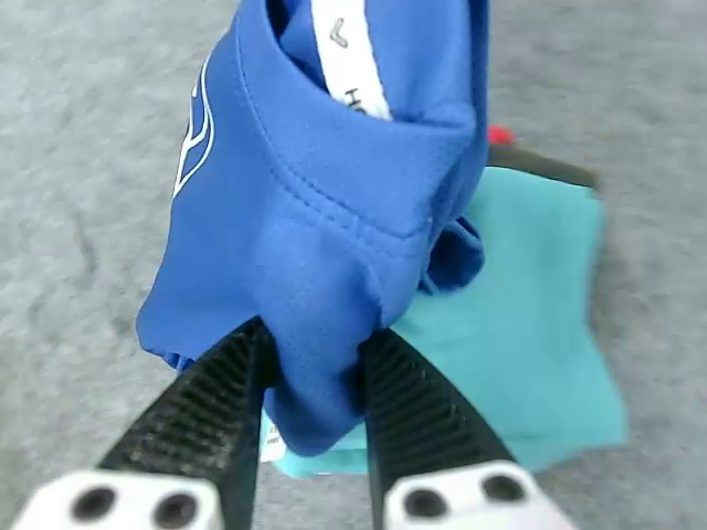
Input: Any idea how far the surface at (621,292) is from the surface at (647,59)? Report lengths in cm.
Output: 14.3 centimetres
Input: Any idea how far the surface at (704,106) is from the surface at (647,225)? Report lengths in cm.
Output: 7.9 centimetres
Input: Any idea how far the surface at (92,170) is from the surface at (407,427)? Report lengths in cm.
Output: 27.1 centimetres
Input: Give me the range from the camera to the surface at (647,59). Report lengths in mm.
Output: 305 millimetres
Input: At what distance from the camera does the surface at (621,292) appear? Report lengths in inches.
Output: 12.4 inches
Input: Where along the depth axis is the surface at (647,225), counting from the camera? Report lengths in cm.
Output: 31.4 centimetres
